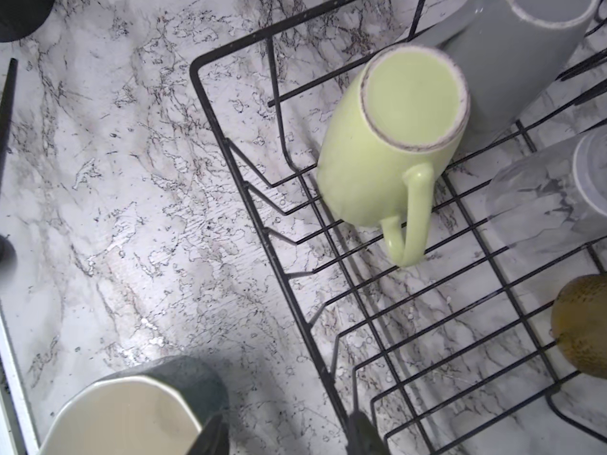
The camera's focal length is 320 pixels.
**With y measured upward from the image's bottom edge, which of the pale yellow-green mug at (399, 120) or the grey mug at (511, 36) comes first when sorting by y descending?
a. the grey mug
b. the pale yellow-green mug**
a.

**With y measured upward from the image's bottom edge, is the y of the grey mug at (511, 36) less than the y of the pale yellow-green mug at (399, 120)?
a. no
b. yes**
a.

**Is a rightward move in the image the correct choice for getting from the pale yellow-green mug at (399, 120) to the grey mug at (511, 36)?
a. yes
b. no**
a.

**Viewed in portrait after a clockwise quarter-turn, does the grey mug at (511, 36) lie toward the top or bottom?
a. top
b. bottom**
b.

